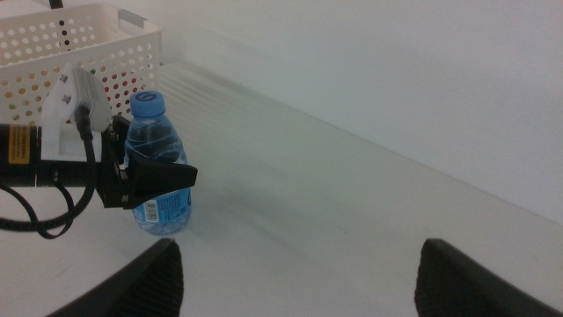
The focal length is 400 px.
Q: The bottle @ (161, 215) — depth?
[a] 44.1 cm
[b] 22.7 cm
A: [a]
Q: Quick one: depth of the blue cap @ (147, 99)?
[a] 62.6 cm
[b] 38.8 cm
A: [b]
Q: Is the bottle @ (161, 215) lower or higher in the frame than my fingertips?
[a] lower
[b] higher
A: [b]
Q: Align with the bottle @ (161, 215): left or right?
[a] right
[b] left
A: [b]
